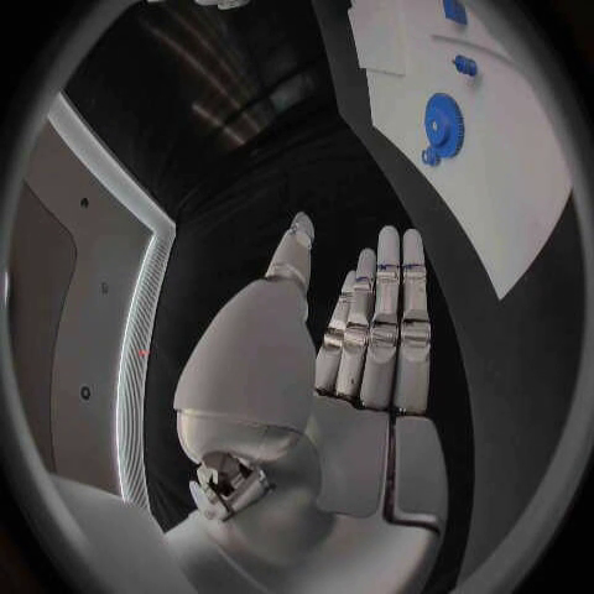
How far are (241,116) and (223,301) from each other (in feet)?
3.659

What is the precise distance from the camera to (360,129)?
1.162 ft

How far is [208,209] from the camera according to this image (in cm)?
131.8

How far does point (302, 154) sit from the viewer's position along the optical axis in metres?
1.071

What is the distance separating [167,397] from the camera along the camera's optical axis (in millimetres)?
879

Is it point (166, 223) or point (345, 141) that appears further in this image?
point (166, 223)

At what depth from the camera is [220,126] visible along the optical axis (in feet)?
3.136

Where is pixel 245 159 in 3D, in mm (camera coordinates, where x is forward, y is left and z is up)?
(1242, 470, 982)

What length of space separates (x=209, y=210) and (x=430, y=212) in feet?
5.172

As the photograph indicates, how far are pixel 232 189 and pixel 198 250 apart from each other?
503 mm

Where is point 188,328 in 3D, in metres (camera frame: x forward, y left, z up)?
(0.965, 0.730, -0.160)

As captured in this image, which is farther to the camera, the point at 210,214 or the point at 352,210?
the point at 210,214

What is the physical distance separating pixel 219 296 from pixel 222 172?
996 mm

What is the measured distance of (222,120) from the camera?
920 millimetres

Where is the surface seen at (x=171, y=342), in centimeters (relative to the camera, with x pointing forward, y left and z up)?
(100.3, 93.2, -25.7)

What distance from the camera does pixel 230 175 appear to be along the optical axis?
1.320 metres

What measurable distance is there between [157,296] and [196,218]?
2.280 ft

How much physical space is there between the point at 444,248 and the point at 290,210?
0.862 meters

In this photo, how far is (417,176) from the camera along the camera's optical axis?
207 millimetres

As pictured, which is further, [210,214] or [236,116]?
[210,214]

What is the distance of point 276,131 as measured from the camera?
1115mm
